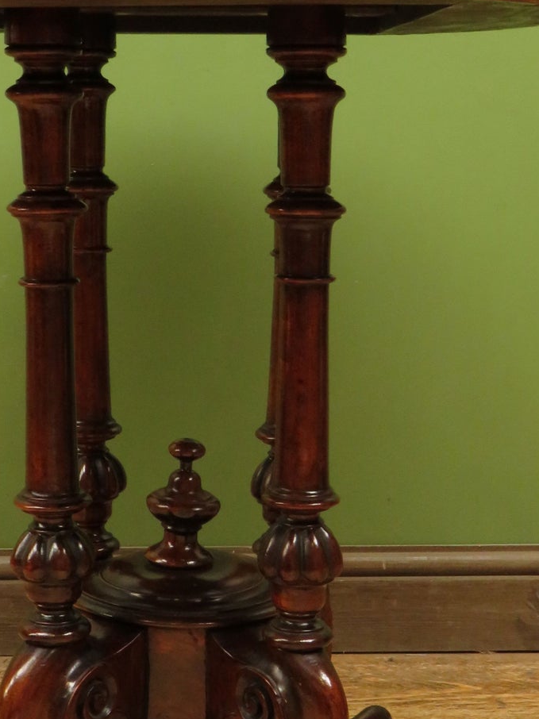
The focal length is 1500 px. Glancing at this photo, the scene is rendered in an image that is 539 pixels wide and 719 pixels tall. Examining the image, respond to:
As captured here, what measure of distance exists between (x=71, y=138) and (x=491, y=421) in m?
0.70

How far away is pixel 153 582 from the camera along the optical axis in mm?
1291

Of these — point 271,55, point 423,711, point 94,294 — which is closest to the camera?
point 271,55

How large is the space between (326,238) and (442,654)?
3.07 feet

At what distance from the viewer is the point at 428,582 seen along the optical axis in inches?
74.7

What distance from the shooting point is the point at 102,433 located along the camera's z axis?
1.46 metres

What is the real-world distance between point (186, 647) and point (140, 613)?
48mm

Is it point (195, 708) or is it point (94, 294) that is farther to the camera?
point (94, 294)

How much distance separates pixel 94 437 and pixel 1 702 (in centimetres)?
39

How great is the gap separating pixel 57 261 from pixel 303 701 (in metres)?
0.38

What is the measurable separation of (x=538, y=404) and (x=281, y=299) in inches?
32.7

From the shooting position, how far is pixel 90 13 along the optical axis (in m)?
1.34

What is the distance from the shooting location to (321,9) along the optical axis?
1081 millimetres

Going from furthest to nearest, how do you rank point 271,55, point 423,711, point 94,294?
1. point 423,711
2. point 94,294
3. point 271,55

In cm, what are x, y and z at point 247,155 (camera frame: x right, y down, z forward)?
(-3, -24, 182)

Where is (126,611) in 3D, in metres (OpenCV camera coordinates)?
(-0.12, 0.21, 1.24)

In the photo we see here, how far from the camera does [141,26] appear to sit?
1.48 m

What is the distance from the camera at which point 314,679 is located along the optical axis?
1116 mm

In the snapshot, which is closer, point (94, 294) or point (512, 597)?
point (94, 294)

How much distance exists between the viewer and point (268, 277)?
1864mm

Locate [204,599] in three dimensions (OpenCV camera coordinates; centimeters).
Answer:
(-5, 20, 126)

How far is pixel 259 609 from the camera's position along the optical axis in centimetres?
127

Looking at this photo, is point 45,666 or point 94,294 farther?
point 94,294
